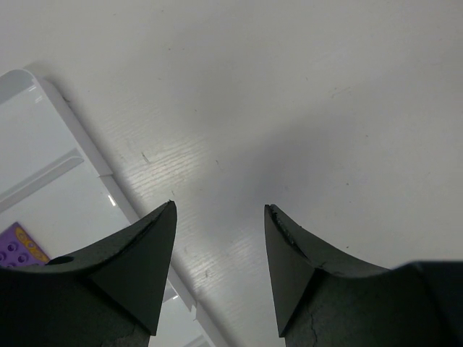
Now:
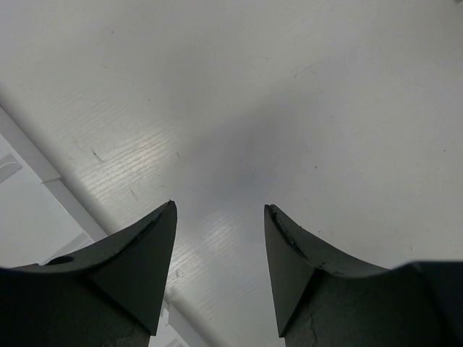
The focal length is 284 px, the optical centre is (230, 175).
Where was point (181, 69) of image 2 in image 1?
[227, 85]
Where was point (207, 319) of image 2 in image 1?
[230, 321]
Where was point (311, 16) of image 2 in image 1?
[351, 41]
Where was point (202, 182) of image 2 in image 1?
[238, 189]
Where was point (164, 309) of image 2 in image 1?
[192, 305]
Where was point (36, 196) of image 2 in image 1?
[90, 189]
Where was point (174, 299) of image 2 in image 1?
[201, 298]
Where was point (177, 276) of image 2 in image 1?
[206, 276]
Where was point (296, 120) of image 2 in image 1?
[330, 137]
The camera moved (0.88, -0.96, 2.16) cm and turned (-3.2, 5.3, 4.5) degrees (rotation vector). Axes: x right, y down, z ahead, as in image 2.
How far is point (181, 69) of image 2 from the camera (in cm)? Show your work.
In image 1: (227, 85)
Lens distortion: small
Without the rotation = (227, 85) rotated by (3.2, -5.3, -4.5) degrees = (192, 68)
Shift in x = 192 - 181 = 11 px
Pixels from centre = 192 - 230 = -38 px
Depth = (focal length × move right - pixels from centre × move ahead) / shift = (284 × 0.88 - (-38) × 2.16) / 11 = (249.92 - (-82.08)) / 11 = 332 / 11 = 30.2 cm
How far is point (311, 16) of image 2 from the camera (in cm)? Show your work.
In image 1: (351, 41)
Lens distortion: small
Without the rotation = (351, 41) rotated by (3.2, -5.3, -4.5) degrees = (313, 18)
Shift in x = 313 - 311 = 2 px, too small to triangulate
Depth by eye ≈ 32.3 cm
